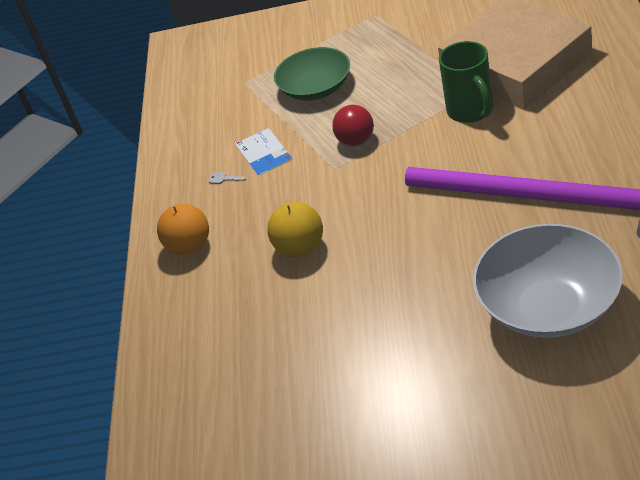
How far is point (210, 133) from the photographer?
1.567 meters

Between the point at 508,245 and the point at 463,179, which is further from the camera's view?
the point at 463,179

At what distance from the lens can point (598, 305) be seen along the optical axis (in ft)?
3.870

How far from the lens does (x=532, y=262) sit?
1.245 meters

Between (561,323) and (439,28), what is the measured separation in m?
0.619

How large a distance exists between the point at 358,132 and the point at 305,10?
39.1cm

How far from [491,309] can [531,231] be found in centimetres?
11.3

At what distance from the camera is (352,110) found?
144.5 cm

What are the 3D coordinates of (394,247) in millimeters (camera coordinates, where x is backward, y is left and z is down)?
(-1327, -92, 9)

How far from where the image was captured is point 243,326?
1284 millimetres

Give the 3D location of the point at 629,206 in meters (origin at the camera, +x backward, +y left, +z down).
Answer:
(-1.280, -0.368, -0.040)

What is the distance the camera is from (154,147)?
1570mm

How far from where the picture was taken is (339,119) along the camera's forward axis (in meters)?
1.447

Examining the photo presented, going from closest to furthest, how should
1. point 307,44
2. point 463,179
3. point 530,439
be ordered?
point 530,439, point 463,179, point 307,44

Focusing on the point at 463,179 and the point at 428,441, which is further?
the point at 463,179

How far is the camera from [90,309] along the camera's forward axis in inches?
98.49

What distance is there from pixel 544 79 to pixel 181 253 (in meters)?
0.544
